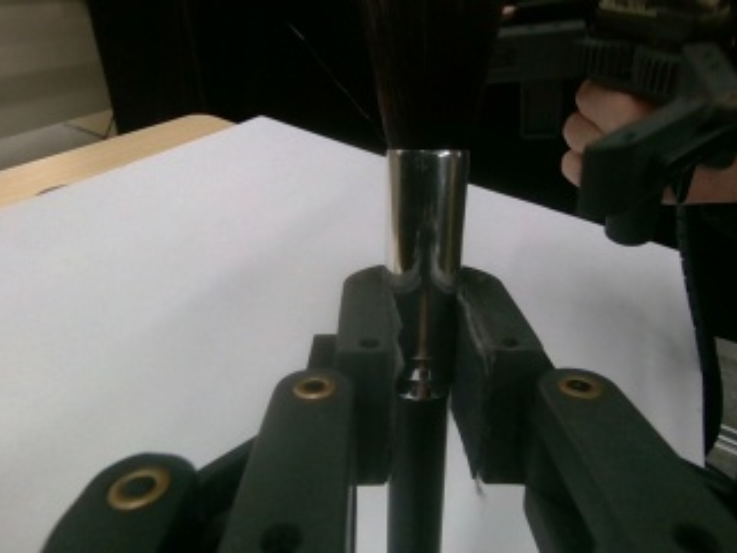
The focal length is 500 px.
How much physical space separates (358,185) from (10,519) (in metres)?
0.370

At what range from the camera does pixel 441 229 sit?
3.34 inches

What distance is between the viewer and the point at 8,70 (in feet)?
4.524

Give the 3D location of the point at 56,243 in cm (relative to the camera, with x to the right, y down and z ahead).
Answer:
(-22.2, -2.4, 35.5)

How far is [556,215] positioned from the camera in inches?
19.21

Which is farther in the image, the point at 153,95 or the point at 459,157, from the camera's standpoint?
the point at 153,95

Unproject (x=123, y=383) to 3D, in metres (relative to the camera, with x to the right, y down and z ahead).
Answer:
(-0.129, 0.056, 0.262)

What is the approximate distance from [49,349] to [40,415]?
0.156ft

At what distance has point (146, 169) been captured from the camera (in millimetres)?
465

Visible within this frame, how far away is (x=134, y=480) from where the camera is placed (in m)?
0.058

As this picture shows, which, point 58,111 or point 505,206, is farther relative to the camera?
point 58,111

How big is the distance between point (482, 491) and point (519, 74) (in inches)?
7.48

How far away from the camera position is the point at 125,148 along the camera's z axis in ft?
1.771

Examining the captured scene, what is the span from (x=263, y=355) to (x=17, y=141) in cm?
178.3

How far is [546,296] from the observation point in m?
0.375

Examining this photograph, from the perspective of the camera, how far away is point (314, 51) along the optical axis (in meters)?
1.162

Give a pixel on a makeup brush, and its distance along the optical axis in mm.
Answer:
(424,217), 84 mm

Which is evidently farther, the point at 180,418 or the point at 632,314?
the point at 632,314
